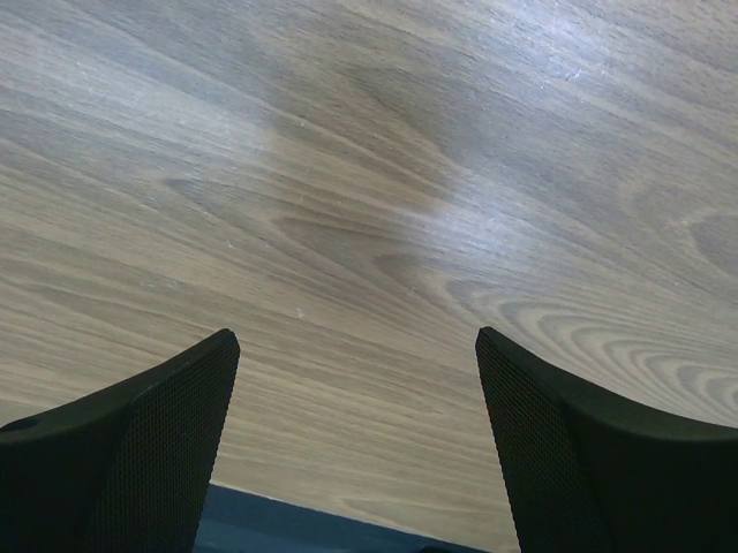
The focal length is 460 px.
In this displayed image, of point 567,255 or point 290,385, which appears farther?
point 290,385

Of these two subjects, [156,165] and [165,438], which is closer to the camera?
[165,438]

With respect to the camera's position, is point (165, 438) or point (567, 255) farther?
point (567, 255)

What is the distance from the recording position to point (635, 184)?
186mm

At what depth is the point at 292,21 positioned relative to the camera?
6.03 inches

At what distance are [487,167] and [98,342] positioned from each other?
7.87 inches

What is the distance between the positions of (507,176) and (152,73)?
0.453 ft

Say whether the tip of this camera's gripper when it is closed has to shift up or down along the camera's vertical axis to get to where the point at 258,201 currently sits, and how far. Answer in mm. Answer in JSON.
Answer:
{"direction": "up", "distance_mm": 51}

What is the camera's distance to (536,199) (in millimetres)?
188

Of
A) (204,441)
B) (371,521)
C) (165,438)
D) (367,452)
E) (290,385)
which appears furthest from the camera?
(371,521)

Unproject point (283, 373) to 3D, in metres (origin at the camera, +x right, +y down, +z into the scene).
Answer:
(-0.045, 0.048, 0.235)

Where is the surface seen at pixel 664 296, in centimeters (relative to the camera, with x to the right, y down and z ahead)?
(14.0, 0.8, 21.5)

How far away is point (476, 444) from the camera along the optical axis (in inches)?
10.50

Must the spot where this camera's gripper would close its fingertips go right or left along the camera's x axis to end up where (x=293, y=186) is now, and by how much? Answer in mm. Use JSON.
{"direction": "left", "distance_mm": 26}

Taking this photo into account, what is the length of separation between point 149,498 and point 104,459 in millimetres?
20

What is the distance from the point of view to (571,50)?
159 mm

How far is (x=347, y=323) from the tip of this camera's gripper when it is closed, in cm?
7.0

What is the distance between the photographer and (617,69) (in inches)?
6.41

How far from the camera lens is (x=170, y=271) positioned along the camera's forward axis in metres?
0.20

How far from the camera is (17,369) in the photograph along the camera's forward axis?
0.23 m

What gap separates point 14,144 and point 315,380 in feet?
0.54

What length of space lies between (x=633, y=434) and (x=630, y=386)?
21.3 centimetres

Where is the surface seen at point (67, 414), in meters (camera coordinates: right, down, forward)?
(-0.055, 0.024, 0.082)

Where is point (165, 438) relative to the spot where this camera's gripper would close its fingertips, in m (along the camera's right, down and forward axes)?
(-0.040, 0.015, -0.050)

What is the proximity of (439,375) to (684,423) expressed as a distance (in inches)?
6.59

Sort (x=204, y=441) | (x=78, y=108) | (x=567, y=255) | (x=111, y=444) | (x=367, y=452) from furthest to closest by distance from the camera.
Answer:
(x=367, y=452) > (x=567, y=255) > (x=78, y=108) > (x=204, y=441) > (x=111, y=444)

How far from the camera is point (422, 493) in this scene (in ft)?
0.95
